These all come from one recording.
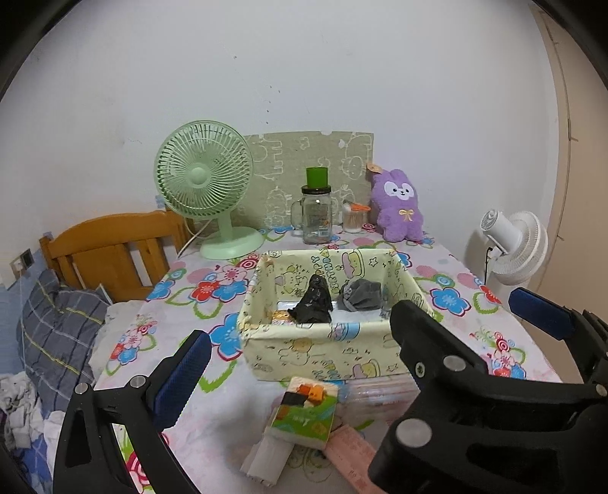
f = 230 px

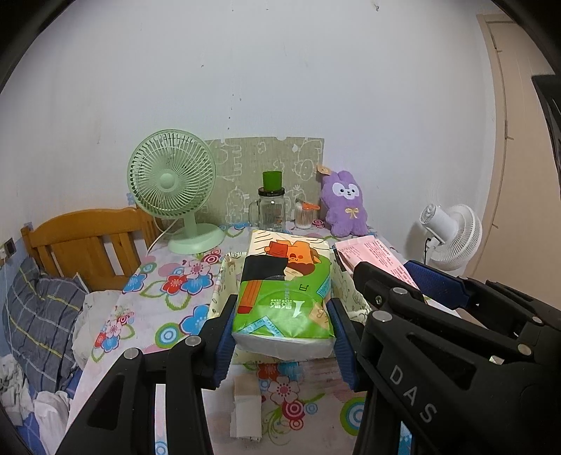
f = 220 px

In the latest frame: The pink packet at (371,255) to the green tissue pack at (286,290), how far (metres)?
Best guess: 0.073 meters.
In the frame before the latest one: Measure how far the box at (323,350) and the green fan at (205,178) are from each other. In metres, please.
It comes to 0.375 meters.
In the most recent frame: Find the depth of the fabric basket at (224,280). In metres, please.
Close to 0.305 meters.
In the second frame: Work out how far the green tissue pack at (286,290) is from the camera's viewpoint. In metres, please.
The depth is 0.104 meters.
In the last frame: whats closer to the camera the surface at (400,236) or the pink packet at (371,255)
The pink packet at (371,255), it seems.
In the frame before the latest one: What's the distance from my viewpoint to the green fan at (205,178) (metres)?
0.400 meters, roughly.
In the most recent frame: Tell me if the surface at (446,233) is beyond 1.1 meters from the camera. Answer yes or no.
No
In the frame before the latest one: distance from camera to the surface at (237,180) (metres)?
0.435 meters.
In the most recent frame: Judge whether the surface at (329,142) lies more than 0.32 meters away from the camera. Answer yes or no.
Yes
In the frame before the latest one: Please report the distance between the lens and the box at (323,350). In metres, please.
Around 0.216 meters.
